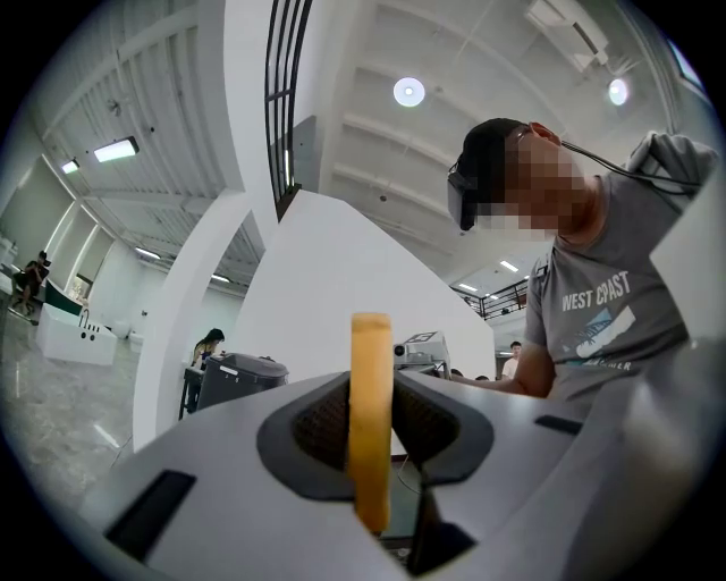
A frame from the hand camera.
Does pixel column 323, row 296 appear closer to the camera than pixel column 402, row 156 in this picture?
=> yes
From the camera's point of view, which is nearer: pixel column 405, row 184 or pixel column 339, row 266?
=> pixel column 339, row 266
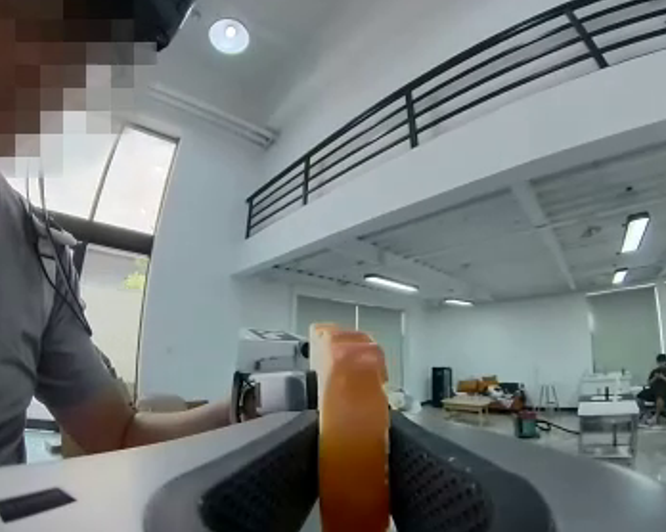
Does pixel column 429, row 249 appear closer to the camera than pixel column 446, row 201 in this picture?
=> no
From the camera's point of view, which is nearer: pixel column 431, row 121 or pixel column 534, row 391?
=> pixel column 431, row 121
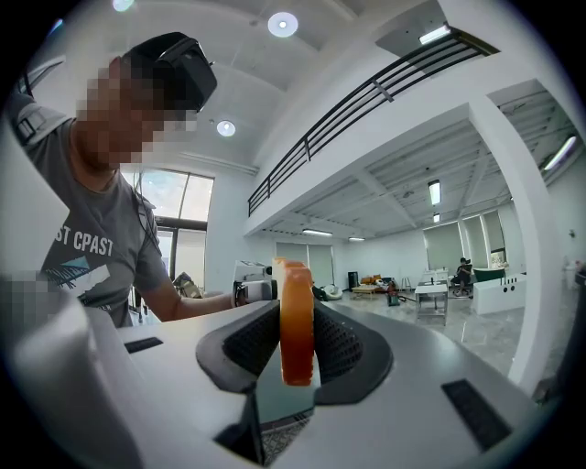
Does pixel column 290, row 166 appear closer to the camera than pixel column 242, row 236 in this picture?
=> yes
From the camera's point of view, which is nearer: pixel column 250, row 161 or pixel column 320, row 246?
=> pixel column 250, row 161
